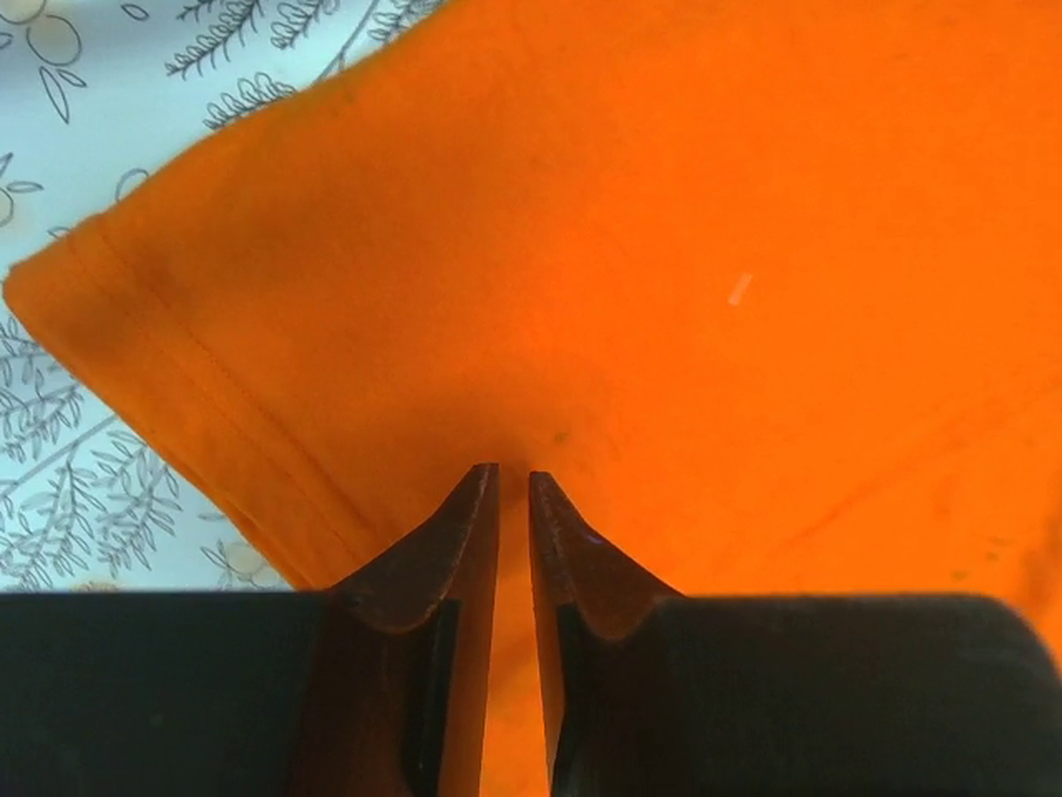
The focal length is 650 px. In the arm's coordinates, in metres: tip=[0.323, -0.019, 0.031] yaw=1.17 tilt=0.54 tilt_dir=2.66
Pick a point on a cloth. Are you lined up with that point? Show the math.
Cloth: pixel (714, 264)
Where the gripper would land: (511, 469)
Error right in the picture ≈ 0.044 m
Error up in the picture ≈ 0.048 m
Picture right, in the arm's axes = (cos(yaw), sin(yaw)) = (cos(1.17), sin(1.17)) = (0.390, 0.921)
Picture up, in the arm's axes = (-sin(yaw), cos(yaw)) = (-0.921, 0.390)
Move = error right × picture right + error up × picture up = 0.044 × (0.390, 0.921) + 0.048 × (-0.921, 0.390) = (-0.027, 0.059) m
Target = tip + move = (0.323, -0.019) + (-0.027, 0.059) = (0.296, 0.040) m
Distance to move = √((-0.027)² + 0.059²) = 0.065 m
Lined up (within 0.02 m)? 0.065 ≥ 0.02, so no
